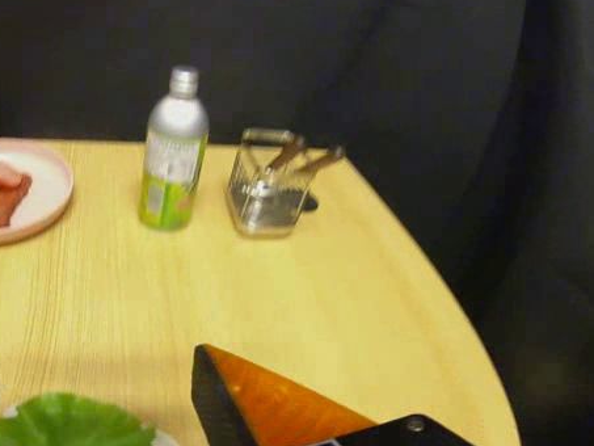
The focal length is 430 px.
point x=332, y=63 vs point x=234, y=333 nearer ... point x=234, y=333
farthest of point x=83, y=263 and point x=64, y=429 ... point x=83, y=263
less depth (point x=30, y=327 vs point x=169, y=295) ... point x=30, y=327
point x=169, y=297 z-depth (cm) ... 38.0
